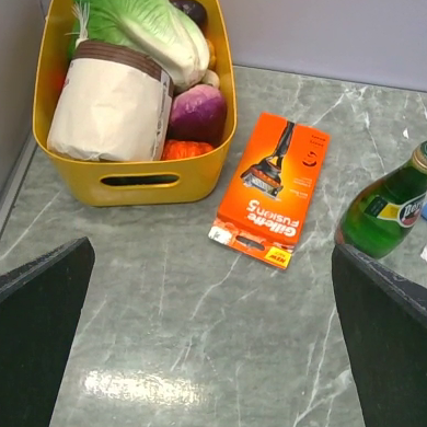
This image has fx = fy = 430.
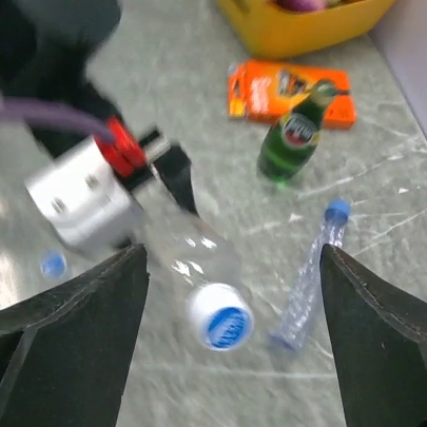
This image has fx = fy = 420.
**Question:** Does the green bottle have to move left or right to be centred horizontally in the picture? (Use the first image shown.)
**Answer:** left

